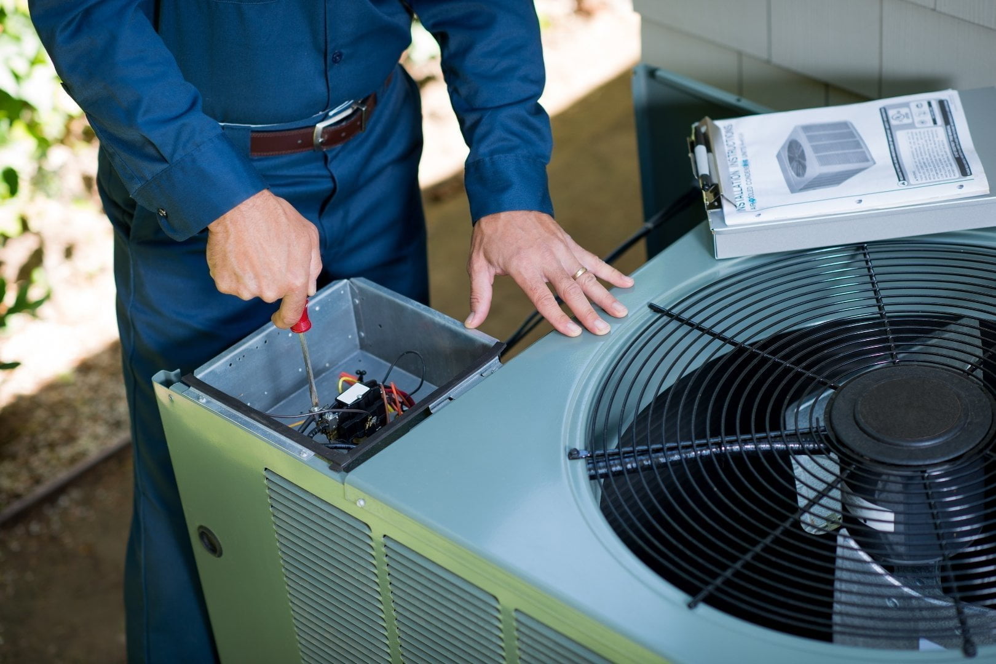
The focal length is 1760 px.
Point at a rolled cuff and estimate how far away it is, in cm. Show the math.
Pixel: (199, 187)
Endpoints: (154, 211), (250, 162)
Span in pixels = √((250 − 154)² + (211 − 162)²) = 108 px
True span ≈ 10.5 cm
Depth = focal length × true span ÷ span in pixels = 1760 × 10.5 ÷ 108 = 171.1 cm
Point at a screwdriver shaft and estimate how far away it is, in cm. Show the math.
Pixel: (309, 371)
Endpoints: (301, 332), (316, 409)
Span in pixels = √((316 − 301)² + (409 − 332)²) = 78 px
True span ≈ 7.7 cm
Depth = focal length × true span ÷ span in pixels = 1760 × 7.7 ÷ 78 = 173.7 cm
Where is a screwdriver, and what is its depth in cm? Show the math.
Pixel: (304, 350)
Endpoints: (305, 300), (315, 409)
Span in pixels = √((315 − 305)² + (409 − 300)²) = 109 px
True span ≈ 10.6 cm
Depth = focal length × true span ÷ span in pixels = 1760 × 10.6 ÷ 109 = 171.2 cm
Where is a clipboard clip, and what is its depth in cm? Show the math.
Pixel: (705, 162)
Endpoints: (699, 120), (712, 209)
Span in pixels = √((712 − 699)² + (209 − 120)²) = 90 px
True span ≈ 9.3 cm
Depth = focal length × true span ÷ span in pixels = 1760 × 9.3 ÷ 90 = 181.9 cm
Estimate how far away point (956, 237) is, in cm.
172.8
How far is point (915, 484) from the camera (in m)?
1.499
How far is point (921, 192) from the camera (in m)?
1.709
